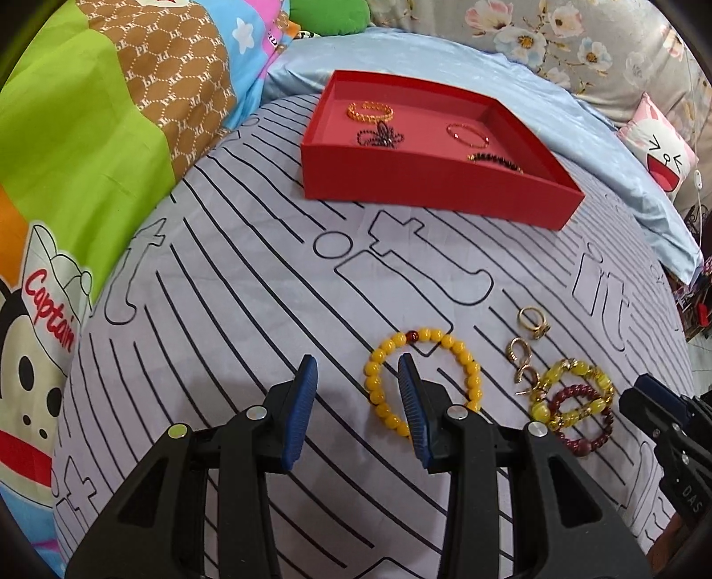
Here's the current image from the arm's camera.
how about the spot at pixel (x=271, y=269), is it farther than 200 millimetres from the camera
Yes or no?
no
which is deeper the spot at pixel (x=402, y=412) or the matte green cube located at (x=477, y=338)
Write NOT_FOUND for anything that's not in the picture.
NOT_FOUND
